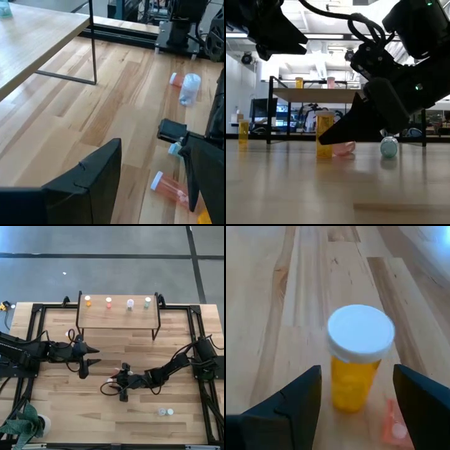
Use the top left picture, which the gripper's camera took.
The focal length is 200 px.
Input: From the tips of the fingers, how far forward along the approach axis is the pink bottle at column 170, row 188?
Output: 139 millimeters from the fingertips.
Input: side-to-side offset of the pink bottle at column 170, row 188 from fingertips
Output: It comes to 30 millimeters to the right.
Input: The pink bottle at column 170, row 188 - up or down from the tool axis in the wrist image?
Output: Head down to aim at the pink bottle at column 170, row 188.
